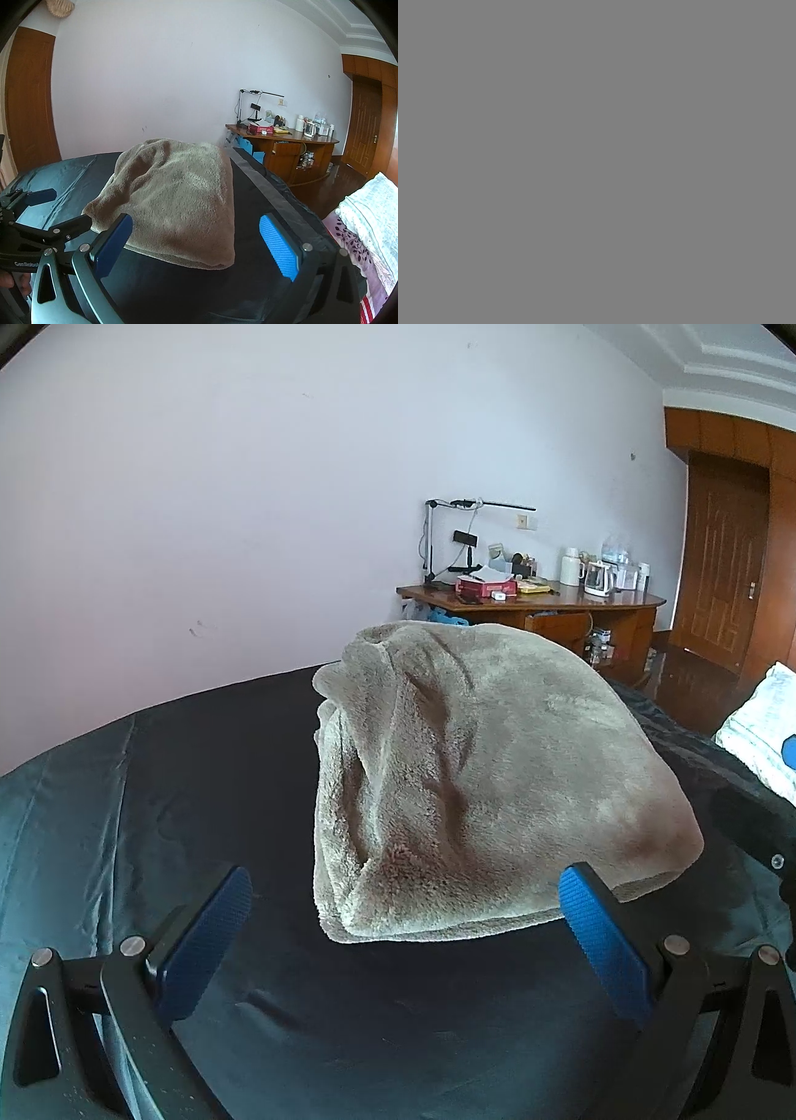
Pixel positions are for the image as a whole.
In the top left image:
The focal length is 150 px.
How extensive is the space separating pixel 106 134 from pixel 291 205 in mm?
1813

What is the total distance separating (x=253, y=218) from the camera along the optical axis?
31.1 cm

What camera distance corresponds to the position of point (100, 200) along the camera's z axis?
8.14 inches

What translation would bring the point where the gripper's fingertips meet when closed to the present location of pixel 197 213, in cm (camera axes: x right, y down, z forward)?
(0.0, 1.9, 6.6)

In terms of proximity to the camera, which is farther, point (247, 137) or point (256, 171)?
point (247, 137)

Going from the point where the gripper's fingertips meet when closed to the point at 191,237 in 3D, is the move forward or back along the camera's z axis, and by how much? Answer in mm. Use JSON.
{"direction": "forward", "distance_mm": 51}

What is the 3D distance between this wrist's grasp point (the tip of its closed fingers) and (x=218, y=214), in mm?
77

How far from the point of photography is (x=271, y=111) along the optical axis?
1.701 meters

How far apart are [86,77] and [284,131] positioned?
239.6 cm

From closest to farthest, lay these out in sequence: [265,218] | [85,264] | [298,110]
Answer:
[85,264], [265,218], [298,110]

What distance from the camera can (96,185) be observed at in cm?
38.9

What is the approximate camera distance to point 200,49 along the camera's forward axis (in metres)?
1.254

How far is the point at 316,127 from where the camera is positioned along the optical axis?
1676 millimetres

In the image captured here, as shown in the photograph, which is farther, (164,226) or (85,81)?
(85,81)

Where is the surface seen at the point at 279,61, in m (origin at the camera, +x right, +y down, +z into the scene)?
(1.054, -1.384, 1.372)

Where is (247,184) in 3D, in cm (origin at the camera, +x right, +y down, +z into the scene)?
(14.4, 3.7, 42.0)

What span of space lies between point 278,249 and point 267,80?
1.996m

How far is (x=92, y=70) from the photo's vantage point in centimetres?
114.1

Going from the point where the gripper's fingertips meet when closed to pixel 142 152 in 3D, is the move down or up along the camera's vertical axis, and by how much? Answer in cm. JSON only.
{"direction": "up", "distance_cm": 7.4}

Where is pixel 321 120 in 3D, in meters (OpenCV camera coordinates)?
(2.006, -0.800, 1.751)

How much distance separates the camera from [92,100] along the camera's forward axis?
4.304 feet

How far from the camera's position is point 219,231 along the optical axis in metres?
0.187

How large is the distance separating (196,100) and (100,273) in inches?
66.16

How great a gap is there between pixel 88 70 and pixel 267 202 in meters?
1.995

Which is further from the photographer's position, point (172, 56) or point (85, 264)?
point (172, 56)

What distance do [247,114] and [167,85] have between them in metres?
0.970

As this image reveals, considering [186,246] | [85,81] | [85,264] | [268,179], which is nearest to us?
[85,264]
